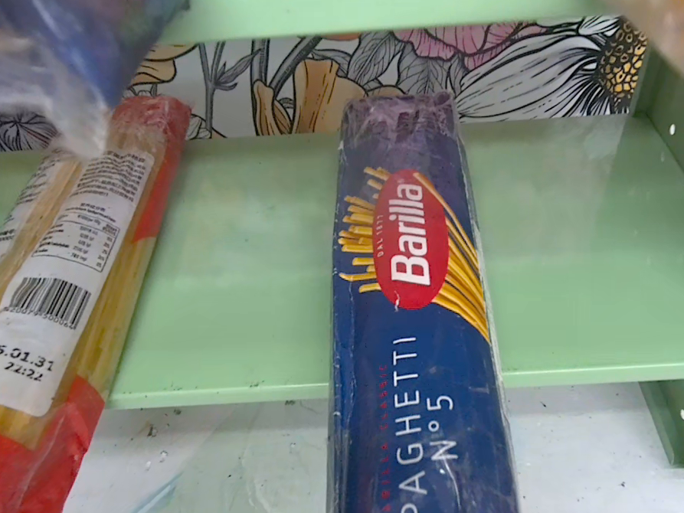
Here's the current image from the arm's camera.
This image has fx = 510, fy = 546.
I want to know how far the surface at (683, 459) is from the surface at (229, 173).

roughly 0.335 m

I want to know how far the surface at (158, 437) is from the surface at (613, 371).

roughly 0.300 m

I want to know how far the surface at (303, 85) is from the surface at (421, 11).

roughly 0.341 m

